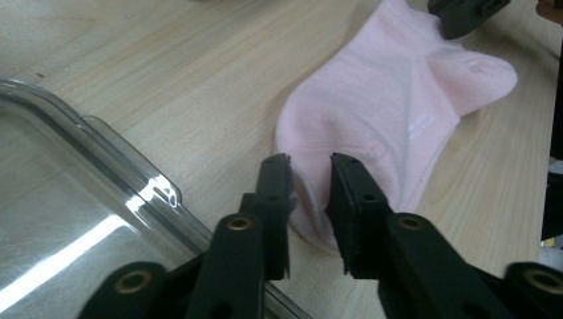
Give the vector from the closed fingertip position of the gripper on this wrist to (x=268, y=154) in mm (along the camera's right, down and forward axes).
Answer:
(-15, -9, 2)

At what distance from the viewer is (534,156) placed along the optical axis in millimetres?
200

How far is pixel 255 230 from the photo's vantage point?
6.5 centimetres

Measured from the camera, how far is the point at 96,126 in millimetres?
98

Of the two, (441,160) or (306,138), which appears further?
(441,160)

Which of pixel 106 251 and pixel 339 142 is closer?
pixel 106 251

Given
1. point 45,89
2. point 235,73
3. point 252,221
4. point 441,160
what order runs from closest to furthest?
point 252,221 < point 45,89 < point 235,73 < point 441,160

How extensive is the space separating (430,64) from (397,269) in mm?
152

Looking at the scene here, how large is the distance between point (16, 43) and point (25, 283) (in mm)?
84

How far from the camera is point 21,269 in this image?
0.08 meters

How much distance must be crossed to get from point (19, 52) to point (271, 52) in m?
0.10

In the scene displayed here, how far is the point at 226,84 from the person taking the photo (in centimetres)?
12.9

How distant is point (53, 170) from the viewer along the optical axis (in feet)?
0.29

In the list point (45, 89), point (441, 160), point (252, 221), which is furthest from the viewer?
point (441, 160)

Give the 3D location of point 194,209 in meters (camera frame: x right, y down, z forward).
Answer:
(-0.031, 0.018, 0.102)

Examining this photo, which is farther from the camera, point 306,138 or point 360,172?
point 306,138

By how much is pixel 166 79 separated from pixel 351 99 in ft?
0.27

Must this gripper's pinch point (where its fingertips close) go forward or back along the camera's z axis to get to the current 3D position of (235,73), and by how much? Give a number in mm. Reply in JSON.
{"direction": "forward", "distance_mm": 20}

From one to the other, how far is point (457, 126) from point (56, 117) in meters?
0.20

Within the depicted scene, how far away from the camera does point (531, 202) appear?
0.18 m

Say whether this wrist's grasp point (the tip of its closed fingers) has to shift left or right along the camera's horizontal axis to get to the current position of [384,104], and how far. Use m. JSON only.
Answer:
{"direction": "right", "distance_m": 0.040}

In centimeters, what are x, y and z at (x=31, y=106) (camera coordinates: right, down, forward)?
(-8.3, -1.7, 9.4)

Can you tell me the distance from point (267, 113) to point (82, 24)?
8.3 cm

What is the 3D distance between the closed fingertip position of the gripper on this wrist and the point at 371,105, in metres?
0.05

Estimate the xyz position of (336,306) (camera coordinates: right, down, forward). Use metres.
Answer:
(0.020, 0.054, 0.106)

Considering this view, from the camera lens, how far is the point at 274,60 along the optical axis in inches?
5.77

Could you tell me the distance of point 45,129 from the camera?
93 mm
